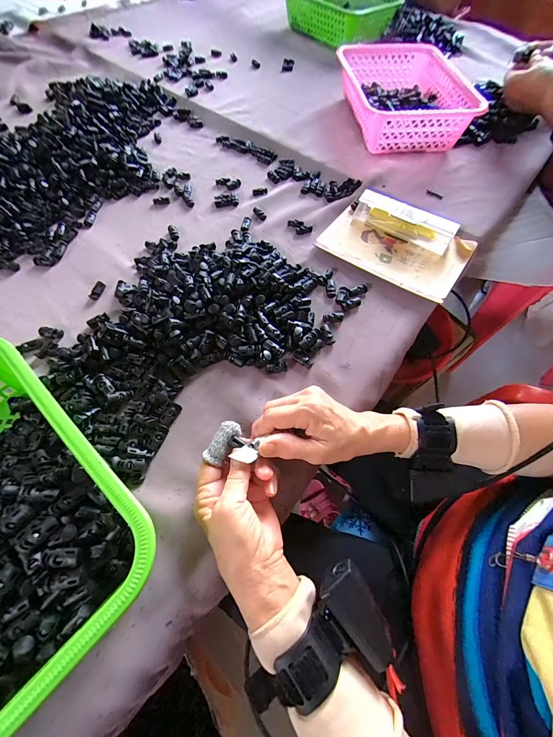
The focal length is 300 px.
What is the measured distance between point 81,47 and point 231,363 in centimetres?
101.6

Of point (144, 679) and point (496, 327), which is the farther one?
point (496, 327)

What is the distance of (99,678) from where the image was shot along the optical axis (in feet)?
0.815

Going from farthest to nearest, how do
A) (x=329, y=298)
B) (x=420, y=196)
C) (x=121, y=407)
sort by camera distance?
(x=420, y=196) → (x=329, y=298) → (x=121, y=407)

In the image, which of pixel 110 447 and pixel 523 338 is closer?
pixel 110 447

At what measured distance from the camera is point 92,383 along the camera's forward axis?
35.1cm

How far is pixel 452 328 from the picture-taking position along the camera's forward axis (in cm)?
62.9

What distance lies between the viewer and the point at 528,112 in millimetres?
609

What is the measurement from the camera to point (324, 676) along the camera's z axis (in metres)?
0.210

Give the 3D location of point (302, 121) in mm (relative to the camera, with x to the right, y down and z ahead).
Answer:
(55, -524, 623)

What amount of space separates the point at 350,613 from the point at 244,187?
61.3 cm

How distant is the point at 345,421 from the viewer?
29.5 cm

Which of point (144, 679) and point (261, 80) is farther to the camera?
point (261, 80)

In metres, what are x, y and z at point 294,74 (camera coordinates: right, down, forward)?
(0.044, -0.718, 0.714)

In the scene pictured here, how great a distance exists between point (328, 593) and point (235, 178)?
2.029 feet

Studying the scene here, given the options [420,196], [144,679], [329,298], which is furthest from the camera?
[420,196]

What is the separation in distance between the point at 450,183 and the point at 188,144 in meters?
0.519

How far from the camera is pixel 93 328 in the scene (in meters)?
0.398

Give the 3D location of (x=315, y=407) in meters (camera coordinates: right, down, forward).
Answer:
(0.037, 0.037, 0.281)

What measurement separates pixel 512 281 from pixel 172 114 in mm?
851

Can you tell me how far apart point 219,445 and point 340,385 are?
0.533ft

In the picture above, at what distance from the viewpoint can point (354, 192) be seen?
1.688ft

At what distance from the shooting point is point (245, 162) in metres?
0.576
